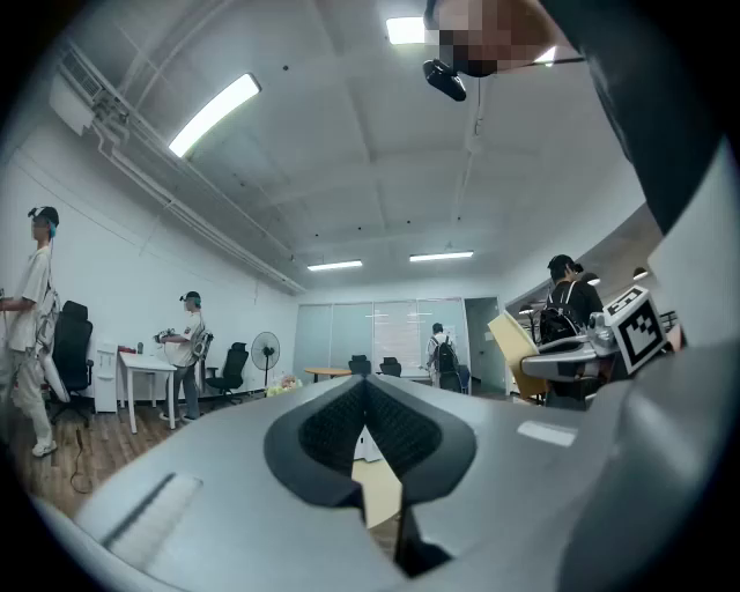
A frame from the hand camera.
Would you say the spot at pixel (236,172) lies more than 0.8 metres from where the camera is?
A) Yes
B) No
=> A
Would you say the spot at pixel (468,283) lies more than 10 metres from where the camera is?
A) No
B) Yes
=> A
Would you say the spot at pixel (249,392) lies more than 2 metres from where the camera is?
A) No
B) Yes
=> B
